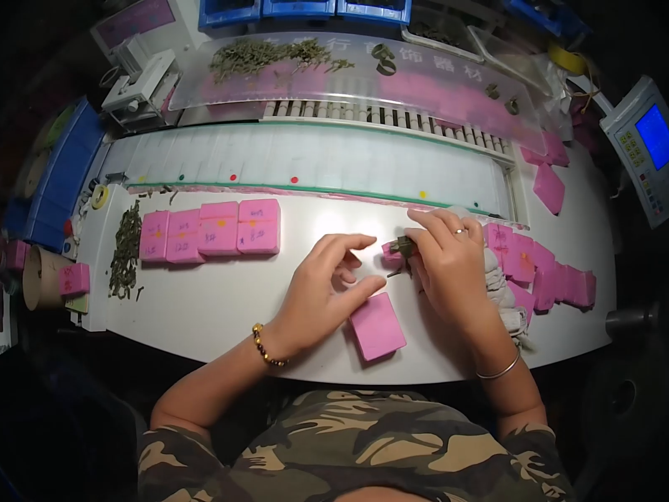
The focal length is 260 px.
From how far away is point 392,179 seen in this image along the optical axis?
1.205 ft

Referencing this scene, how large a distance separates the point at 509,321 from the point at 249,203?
37.6 cm

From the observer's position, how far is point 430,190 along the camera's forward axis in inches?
14.46

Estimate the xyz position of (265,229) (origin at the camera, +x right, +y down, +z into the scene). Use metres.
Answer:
(-0.088, -0.027, 0.319)

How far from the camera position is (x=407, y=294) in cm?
33.7

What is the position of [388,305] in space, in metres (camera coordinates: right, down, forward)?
(0.065, 0.066, 0.303)

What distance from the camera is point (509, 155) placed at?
1.342ft

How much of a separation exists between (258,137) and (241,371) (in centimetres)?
33.7

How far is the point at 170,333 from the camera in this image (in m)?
0.344

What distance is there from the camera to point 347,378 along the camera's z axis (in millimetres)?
314

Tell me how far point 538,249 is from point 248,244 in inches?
18.32

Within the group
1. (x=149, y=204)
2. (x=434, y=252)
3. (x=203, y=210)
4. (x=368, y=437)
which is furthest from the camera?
(x=149, y=204)

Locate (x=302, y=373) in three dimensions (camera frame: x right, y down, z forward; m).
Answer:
(-0.042, 0.166, 0.316)

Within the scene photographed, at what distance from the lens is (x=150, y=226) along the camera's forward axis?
0.310m

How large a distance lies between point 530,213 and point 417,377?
1.196ft

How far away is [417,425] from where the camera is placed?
19.7 centimetres

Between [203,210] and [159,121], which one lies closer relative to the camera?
[203,210]

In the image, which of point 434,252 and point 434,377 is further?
point 434,377

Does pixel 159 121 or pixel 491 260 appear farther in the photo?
pixel 159 121

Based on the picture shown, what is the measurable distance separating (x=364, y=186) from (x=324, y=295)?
19.0 cm

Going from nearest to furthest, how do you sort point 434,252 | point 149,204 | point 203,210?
point 434,252, point 203,210, point 149,204

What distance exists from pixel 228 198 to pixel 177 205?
0.300 ft

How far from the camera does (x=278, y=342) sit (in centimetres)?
23.2
